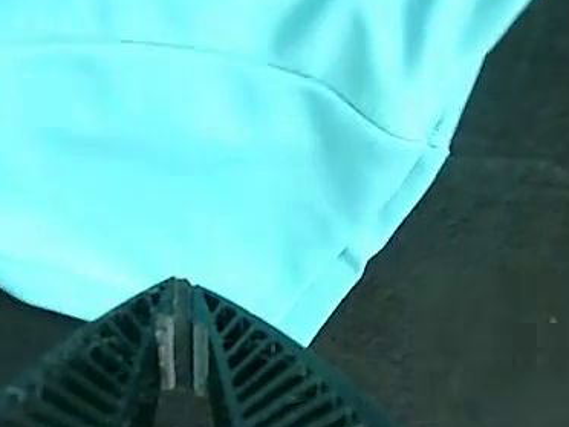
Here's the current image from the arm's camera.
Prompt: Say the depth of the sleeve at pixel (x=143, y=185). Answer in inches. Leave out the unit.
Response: 7.9

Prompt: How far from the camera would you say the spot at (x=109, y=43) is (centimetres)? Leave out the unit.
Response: 18.3

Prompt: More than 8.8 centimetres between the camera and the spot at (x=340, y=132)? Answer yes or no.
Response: yes

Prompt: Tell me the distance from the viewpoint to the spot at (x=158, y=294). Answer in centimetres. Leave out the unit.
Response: 12.7

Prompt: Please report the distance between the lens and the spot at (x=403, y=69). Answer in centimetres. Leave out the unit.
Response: 19.1

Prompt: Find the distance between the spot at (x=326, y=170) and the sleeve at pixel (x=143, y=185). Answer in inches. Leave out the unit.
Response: 2.1

